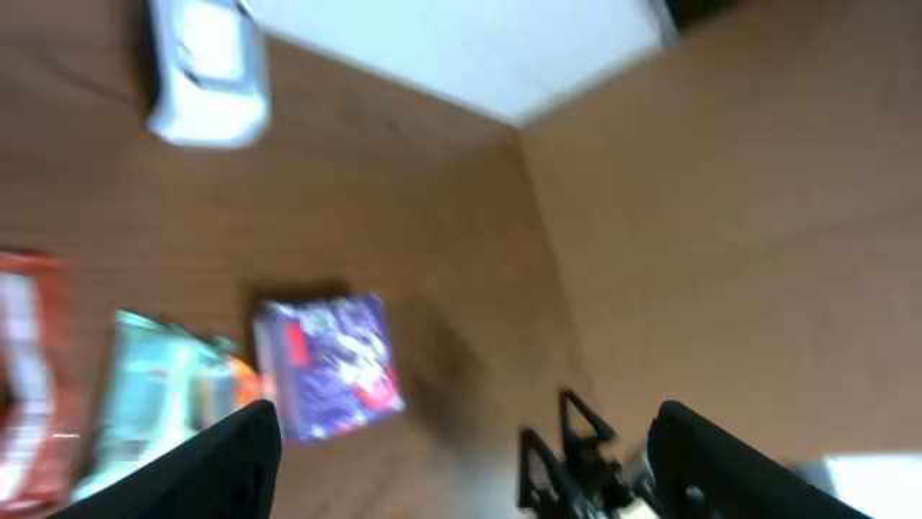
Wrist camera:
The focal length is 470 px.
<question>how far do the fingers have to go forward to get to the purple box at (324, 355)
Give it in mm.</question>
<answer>276 mm</answer>
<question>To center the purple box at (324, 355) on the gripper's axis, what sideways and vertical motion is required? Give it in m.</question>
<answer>left by 0.129 m / down by 0.195 m</answer>
